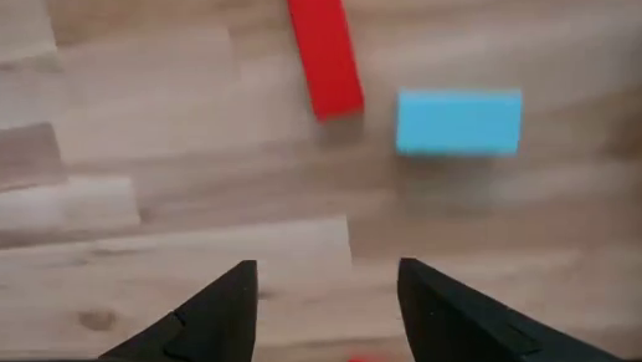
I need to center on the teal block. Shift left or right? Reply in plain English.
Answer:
Going by the photo, right.
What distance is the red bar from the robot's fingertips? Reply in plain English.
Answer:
It measures 15.8 cm.
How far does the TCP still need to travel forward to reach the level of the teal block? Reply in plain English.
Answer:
About 11.3 cm along the axis.
